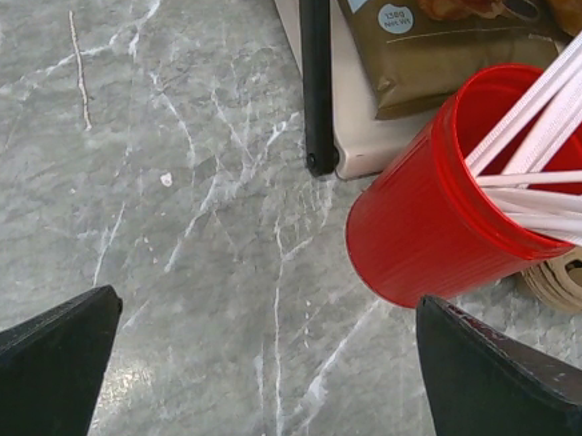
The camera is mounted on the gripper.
pixel <479, 67> observed depth ... 0.422 metres
pixel <350, 147> observed depth ... 0.397 metres
estimated 3D distance, pixel <317, 200> to pixel <479, 67> ... 0.170 metres
